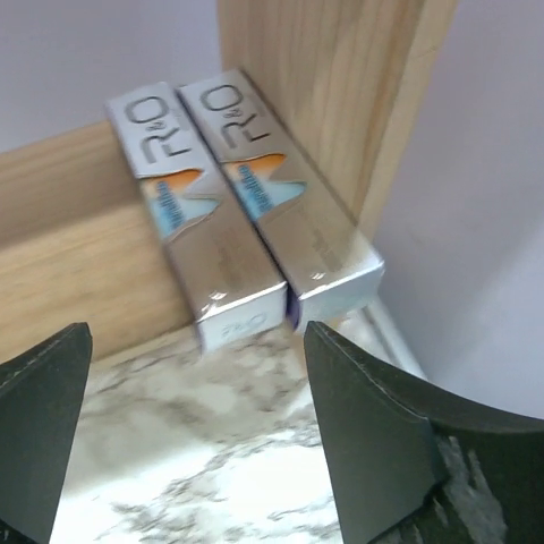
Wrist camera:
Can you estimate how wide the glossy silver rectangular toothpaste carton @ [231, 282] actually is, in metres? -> Best guess: 0.047 m.
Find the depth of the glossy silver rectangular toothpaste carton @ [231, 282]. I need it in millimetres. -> Approximately 224 mm.
